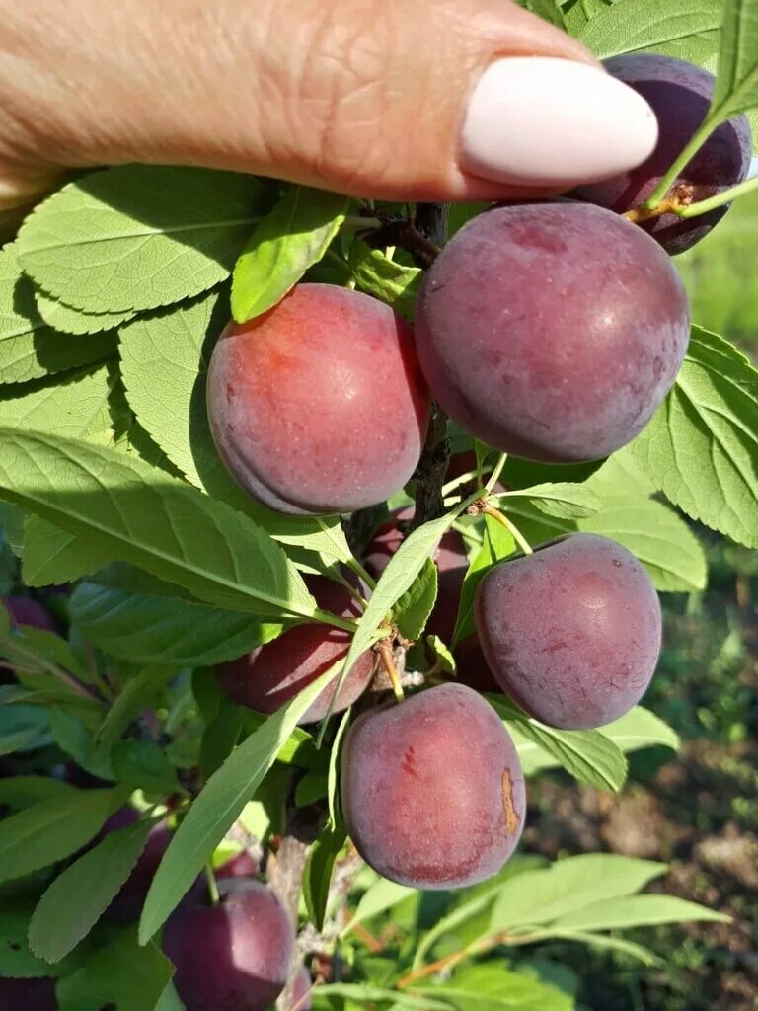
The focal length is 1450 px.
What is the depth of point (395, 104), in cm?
16.5
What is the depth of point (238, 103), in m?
0.17
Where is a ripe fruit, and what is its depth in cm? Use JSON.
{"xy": [551, 329], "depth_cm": 15.3}
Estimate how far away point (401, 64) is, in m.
0.16
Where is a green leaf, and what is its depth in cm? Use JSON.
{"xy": [220, 810], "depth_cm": 18.1}
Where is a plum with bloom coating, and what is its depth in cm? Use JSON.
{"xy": [432, 790], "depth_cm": 18.7}
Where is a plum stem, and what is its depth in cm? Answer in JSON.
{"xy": [683, 160], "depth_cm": 15.9}
